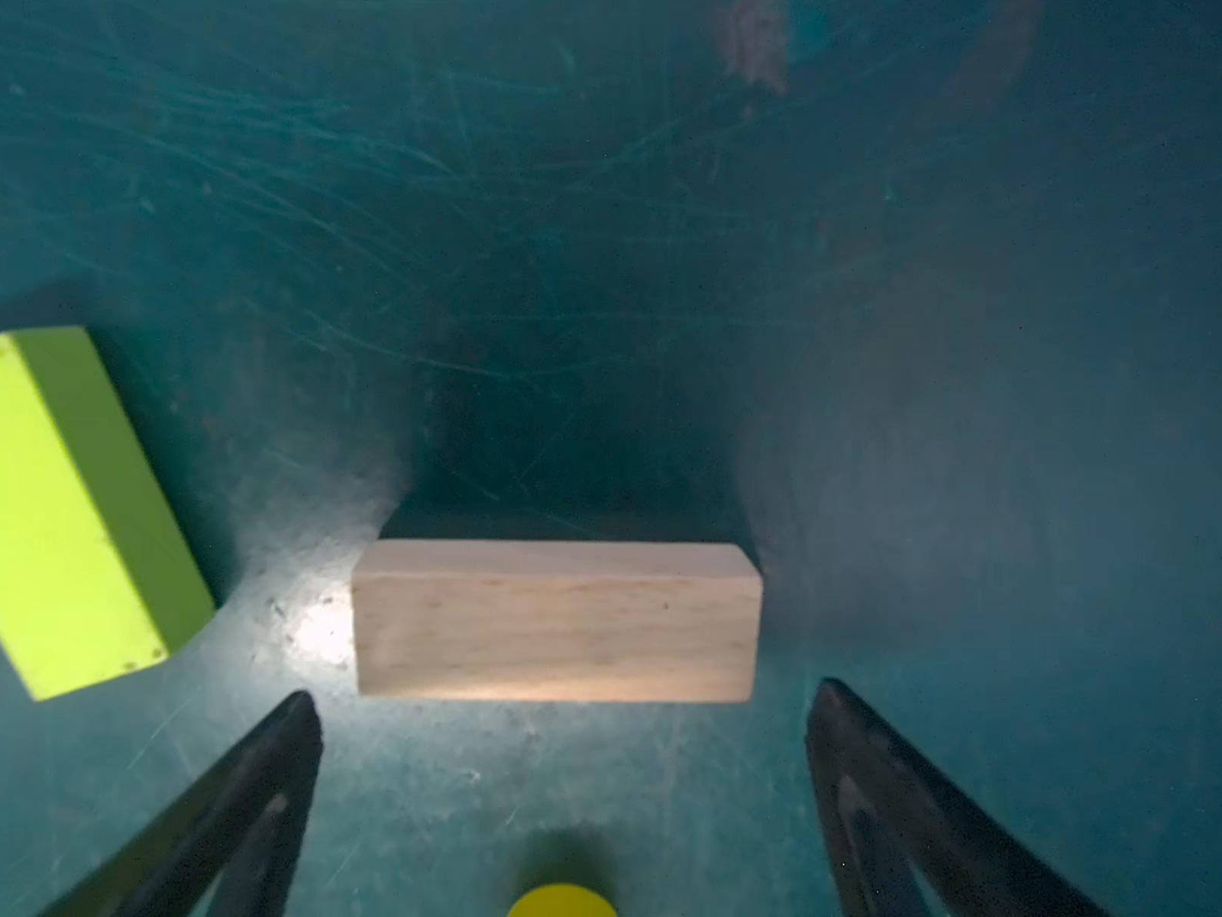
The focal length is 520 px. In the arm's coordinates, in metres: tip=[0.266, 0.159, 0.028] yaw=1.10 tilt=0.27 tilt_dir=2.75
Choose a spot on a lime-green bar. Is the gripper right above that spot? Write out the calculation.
Lime-green bar: at (4, 428)
Where the gripper would land: (544, 708)
Gap right in the image ≈ -0.093 m
Gap up in the image ≈ 0.050 m
Image right, in the arm's axes = (cos(yaw), sin(yaw)) = (cos(1.10), sin(1.10)) = (0.454, 0.891)
Image up, in the arm's axes = (-sin(yaw), cos(yaw)) = (-0.891, 0.454)
Move = gap right × image right + gap up × image up = -0.093 × (0.454, 0.891) + 0.050 × (-0.891, 0.454) = (-0.087, -0.060) m
Target = tip + move = (0.266, 0.159) + (-0.087, -0.060) = (0.179, 0.099) m
Length of the move = √((-0.087)² + (-0.060)²) = 0.106 m
Lined up (within 0.02 m)? 0.106 ≥ 0.02, so no
